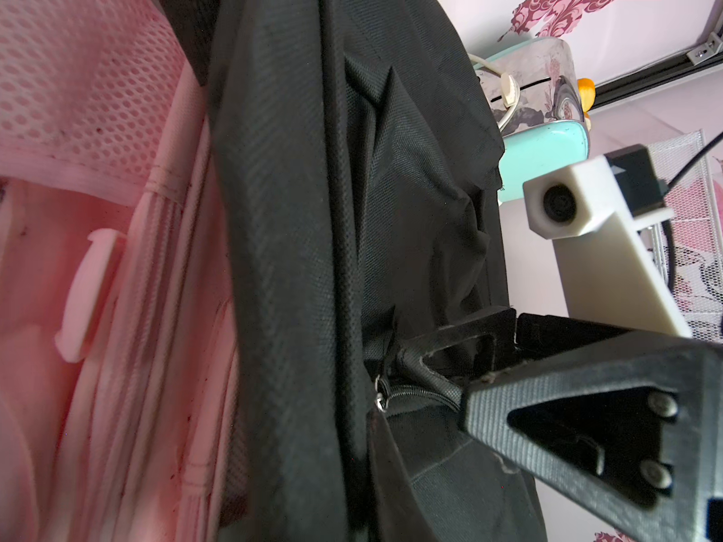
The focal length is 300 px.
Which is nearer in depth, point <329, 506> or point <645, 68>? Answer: Point <329, 506>.
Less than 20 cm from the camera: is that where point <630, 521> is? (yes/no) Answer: Yes.
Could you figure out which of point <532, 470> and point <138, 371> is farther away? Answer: Point <532, 470>.
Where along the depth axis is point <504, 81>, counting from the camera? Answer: Approximately 46.6 cm.
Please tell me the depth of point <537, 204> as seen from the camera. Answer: Approximately 17.4 cm.
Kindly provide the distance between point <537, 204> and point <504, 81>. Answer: Approximately 39.2 cm.
